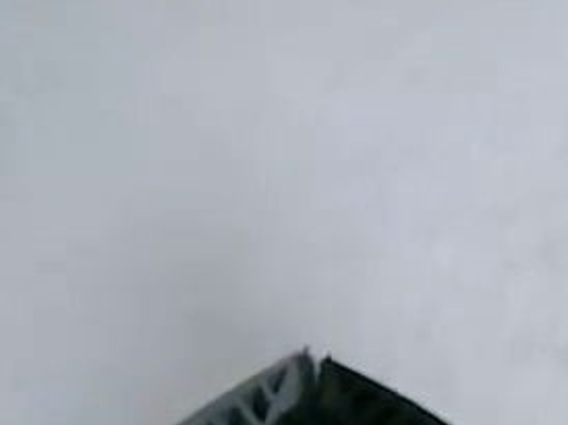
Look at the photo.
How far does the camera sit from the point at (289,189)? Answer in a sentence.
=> I'd say 22.1cm.
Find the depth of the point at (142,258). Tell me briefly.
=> Maybe 22.3cm.
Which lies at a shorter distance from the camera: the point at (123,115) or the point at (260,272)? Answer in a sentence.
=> The point at (260,272) is nearer the lens.
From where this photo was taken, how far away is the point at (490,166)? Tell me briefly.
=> Looks like 20.8cm.
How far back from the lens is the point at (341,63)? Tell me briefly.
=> Maybe 23.5cm.
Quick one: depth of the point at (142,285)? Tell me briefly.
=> Looks like 22.0cm.
